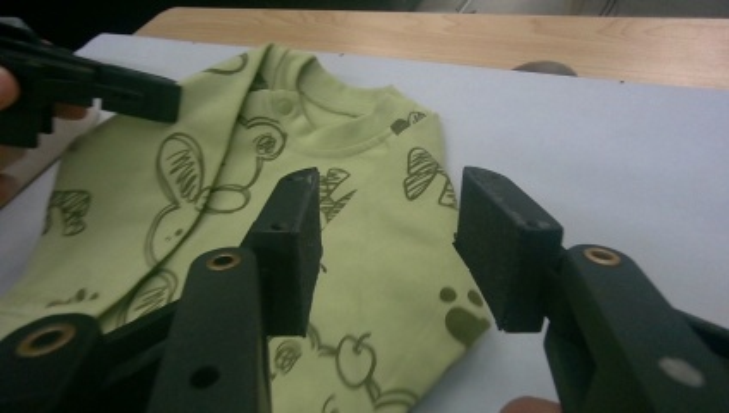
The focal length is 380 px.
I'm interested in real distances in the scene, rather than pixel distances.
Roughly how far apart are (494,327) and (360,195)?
0.309 ft

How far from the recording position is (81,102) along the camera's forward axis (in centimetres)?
20.1

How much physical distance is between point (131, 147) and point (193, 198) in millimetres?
55

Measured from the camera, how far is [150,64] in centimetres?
40.1

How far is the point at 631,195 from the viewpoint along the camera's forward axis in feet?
0.57

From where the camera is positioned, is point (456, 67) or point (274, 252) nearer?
point (274, 252)

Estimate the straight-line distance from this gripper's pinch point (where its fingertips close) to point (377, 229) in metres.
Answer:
0.07

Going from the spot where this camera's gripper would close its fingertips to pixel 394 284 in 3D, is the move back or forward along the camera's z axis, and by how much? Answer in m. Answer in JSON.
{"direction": "forward", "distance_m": 0.048}

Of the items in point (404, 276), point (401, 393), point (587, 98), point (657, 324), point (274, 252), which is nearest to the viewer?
point (657, 324)

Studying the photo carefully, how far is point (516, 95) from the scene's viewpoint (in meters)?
0.23

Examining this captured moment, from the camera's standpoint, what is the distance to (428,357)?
137mm

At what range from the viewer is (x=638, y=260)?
0.16 meters

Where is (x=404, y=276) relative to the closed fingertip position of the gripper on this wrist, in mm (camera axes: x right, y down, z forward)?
(9, 23, 48)

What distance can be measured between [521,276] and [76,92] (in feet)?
0.77

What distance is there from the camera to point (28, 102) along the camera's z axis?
0.19 meters

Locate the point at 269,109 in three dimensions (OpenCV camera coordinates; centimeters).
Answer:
(-6.6, -6.7, 25.8)

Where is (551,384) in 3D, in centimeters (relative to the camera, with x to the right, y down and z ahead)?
(7.0, 6.6, 13.8)

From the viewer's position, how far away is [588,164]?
190 millimetres

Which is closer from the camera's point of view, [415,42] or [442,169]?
[442,169]

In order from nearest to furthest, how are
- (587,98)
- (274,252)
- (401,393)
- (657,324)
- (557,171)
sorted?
1. (657,324)
2. (274,252)
3. (401,393)
4. (557,171)
5. (587,98)

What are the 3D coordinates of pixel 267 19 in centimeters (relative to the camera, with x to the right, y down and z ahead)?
(-11.5, -22.2, 44.3)

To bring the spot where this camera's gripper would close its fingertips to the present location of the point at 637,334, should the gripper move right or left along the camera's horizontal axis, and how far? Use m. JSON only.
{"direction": "right", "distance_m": 0.030}

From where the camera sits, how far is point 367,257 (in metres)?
0.18

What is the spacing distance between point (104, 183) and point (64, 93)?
7.2cm

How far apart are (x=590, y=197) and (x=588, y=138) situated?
0.131 feet

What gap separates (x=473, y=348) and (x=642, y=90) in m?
0.18

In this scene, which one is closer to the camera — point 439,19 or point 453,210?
point 453,210
